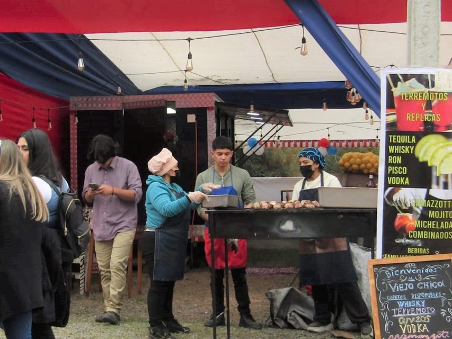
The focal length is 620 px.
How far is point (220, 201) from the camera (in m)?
4.395
